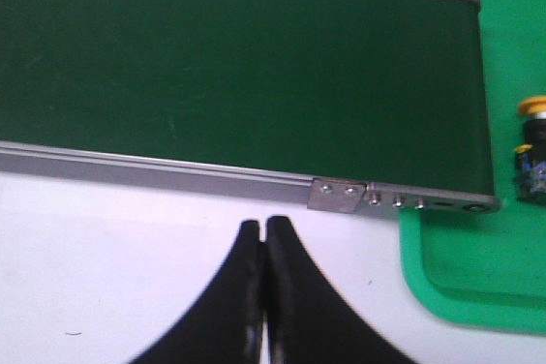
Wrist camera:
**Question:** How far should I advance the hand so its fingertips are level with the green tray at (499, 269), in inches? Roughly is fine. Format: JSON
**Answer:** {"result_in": 7}

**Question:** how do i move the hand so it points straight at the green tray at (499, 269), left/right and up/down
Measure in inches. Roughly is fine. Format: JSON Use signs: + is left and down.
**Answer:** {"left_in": -6, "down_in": 6}

